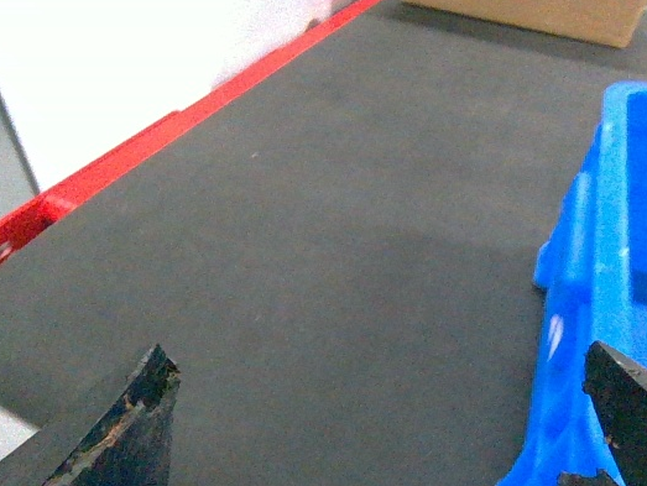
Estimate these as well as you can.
the spot at (x=276, y=82) camera depth:
76.1 centimetres
the spot at (x=343, y=165) ↔ the spot at (x=274, y=99) distance:
19.3 centimetres
sensor-to-spot at (x=131, y=470) distance:
8.0 centimetres
3D distance between the spot at (x=73, y=265) and the spot at (x=236, y=281):
15.1 centimetres
depth order the spot at (x=515, y=153) vs the spot at (x=236, y=281) - farther:
The spot at (x=515, y=153)
Euclidean the spot at (x=515, y=153)–the spot at (x=131, y=470):
62.7 centimetres
